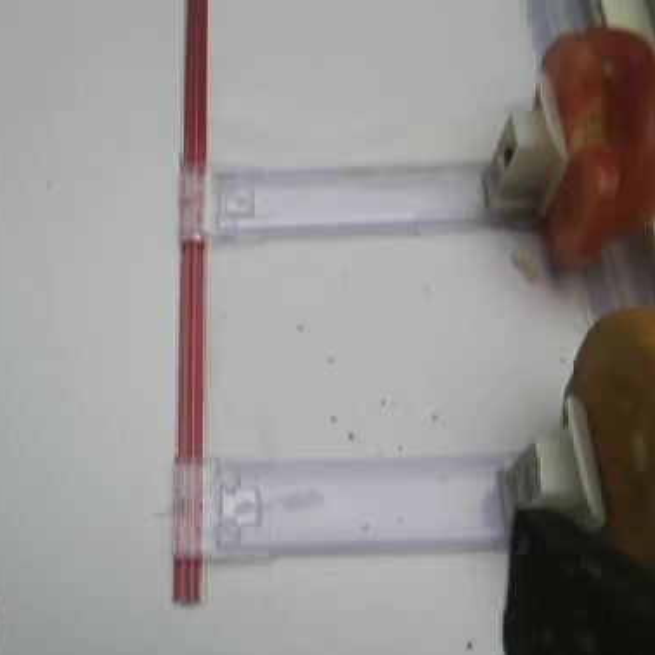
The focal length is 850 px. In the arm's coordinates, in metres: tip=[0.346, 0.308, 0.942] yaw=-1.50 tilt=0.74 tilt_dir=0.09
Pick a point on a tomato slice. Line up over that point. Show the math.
Tomato slice: at (605, 73)
Going straight down, the gripper lands at: (255, 648)
Offset right in the image ≈ 0.135 m
Offset up in the image ≈ 0.202 m
Image right, in the arm's axes = (cos(yaw), sin(yaw)) = (cos(-1.50), sin(-1.50)) = (0.071, -0.997)
Image up, in the arm's axes = (-sin(yaw), cos(yaw)) = (0.997, 0.071)
Move = offset right · image right + offset up · image up = 0.135 · (0.071, -0.997) + 0.202 · (0.997, 0.071) = (0.211, -0.120) m
New position = tip + move = (0.346, 0.308) + (0.211, -0.120) = (0.557, 0.188) m
Distance to move = √(0.211² + (-0.120)²) = 0.243 m
Lined up before moving (within 0.02 m)? 0.243 ≥ 0.02, so no
